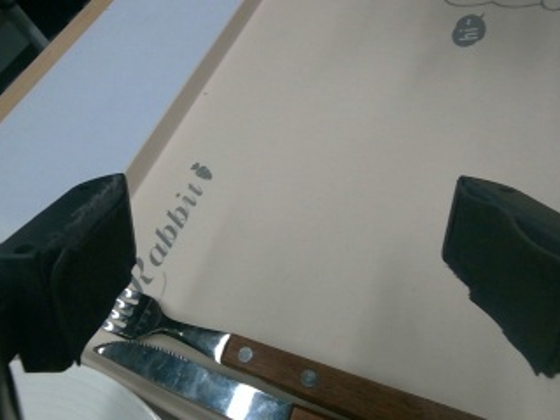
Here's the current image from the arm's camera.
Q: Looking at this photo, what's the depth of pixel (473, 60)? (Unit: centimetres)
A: About 23.1 centimetres.
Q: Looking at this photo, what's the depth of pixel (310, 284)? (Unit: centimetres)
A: About 18.0 centimetres.
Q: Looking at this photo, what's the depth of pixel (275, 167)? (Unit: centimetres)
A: About 22.7 centimetres.
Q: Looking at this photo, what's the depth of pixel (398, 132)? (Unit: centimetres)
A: About 21.6 centimetres.
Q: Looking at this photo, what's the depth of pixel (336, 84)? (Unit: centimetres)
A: About 25.3 centimetres.
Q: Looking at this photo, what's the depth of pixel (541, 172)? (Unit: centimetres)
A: About 18.0 centimetres.
